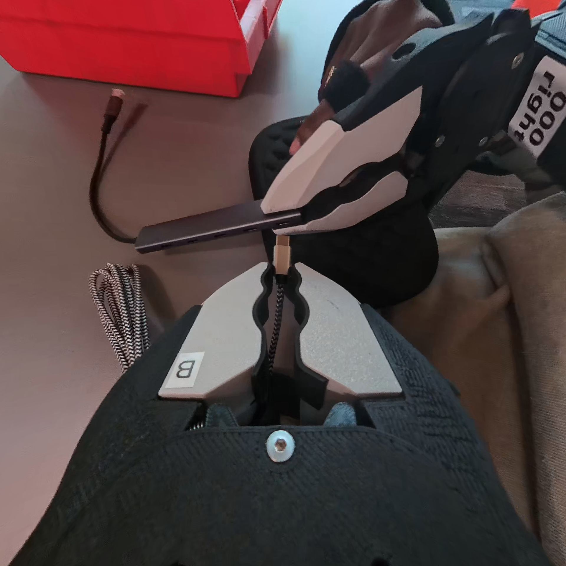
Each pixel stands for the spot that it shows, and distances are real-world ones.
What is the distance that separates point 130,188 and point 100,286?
10.2 centimetres

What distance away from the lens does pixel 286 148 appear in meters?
0.200

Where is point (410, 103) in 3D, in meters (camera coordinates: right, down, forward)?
(0.060, -0.084, 0.112)

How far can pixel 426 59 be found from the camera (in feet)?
0.329

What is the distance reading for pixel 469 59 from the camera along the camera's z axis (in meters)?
0.106

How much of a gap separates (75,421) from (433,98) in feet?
0.887

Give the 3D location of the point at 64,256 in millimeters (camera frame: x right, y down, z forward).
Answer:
(-174, -21, 189)

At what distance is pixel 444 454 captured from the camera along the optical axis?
5.0cm

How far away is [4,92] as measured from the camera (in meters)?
0.261

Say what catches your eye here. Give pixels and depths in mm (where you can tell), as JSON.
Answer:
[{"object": "hub", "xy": [214, 228], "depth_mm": 148}, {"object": "table", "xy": [46, 214], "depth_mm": 203}, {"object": "braided cable", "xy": [118, 312]}]

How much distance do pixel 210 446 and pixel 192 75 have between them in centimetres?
31.3

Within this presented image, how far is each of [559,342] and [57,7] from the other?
422 mm

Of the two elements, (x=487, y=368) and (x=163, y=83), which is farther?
(x=163, y=83)

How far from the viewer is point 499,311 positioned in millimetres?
138

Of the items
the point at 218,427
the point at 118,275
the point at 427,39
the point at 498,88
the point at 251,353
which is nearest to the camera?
the point at 218,427

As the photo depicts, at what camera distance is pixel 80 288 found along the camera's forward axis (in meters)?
0.179

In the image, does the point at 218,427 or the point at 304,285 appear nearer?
the point at 218,427

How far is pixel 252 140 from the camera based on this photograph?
23.0 centimetres
